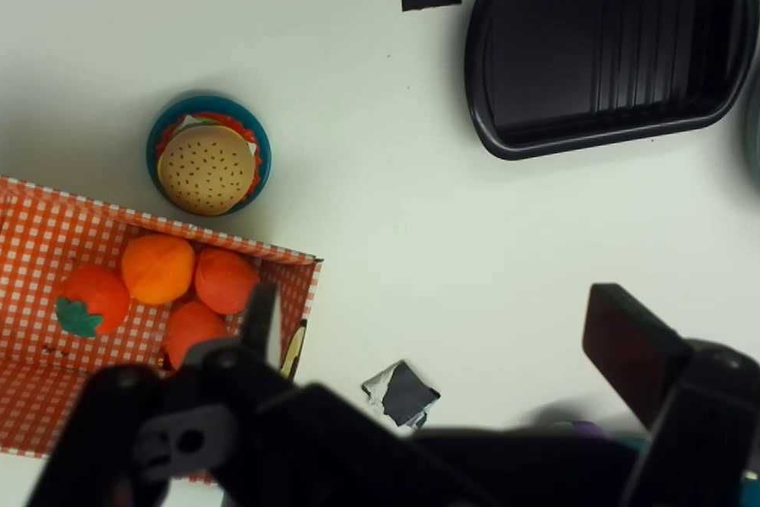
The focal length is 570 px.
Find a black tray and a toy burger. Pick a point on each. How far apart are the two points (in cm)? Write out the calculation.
Black tray: pixel (543, 66), depth ≈ 48.8 cm
Toy burger: pixel (208, 169), depth ≈ 40.3 cm
Offset in the image plane ≈ 28.9 cm
Depth offset = 48.8 - 40.3 = 8.5 cm
Total distance = sqrt(offset in the image plane^2 + depth offset^2) = sqrt(28.9^2 + 8.5^2) = 30.1 cm
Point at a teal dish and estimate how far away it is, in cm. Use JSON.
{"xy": [172, 113], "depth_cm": 44.9}
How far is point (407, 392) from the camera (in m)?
0.579
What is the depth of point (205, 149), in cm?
40.2
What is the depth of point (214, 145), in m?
0.401
